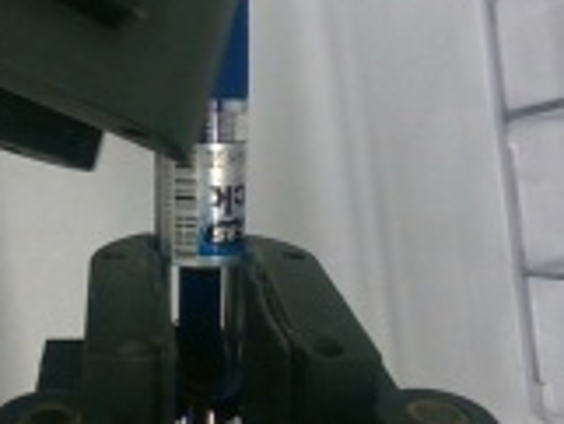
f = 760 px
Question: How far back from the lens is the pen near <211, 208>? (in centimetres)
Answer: 8.9 centimetres.

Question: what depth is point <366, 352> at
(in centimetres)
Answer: 7.8 centimetres.

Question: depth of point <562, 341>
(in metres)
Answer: 0.216 metres.

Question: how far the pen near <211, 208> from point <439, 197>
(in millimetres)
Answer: 129 millimetres.

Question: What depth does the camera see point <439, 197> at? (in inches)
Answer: 8.2 inches.

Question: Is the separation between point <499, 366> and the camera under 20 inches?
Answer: Yes.

